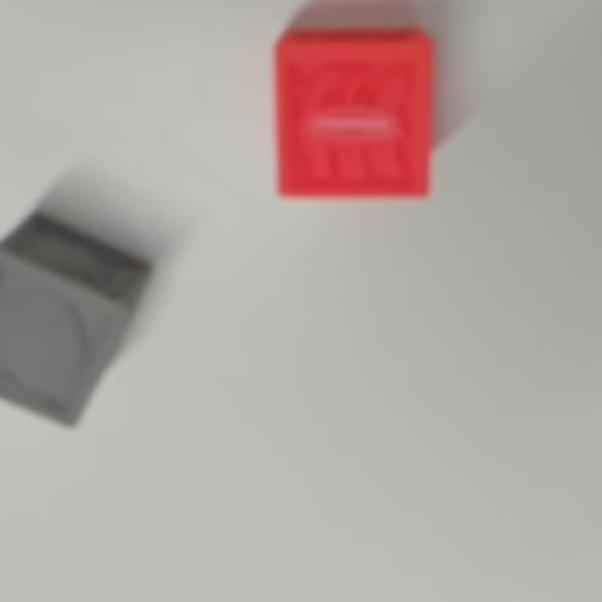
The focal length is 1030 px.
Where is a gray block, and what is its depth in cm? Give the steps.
Location: (47, 313)
Edge pixels: (12, 400), (82, 234)
Apparent size = sqrt((82 - 12)^2 + (400 - 234)^2) = 180 px
Physical size: about 7.1 cm
Distance = focal length * physical size / apparent size = 1030 * 7.1 / 180 = 40.6 cm
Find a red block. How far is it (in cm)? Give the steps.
Location: (352, 86)
Edge pixels: (354, 31), (354, 194)
Apparent size = 194 - 31 = 163 px
Physical size: about 5.6 cm
Distance = focal length * physical size / apparent size = 1030 * 5.6 / 163 = 35.4 cm
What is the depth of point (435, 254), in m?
0.422
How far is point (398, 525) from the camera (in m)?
0.461
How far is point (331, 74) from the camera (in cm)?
35.2
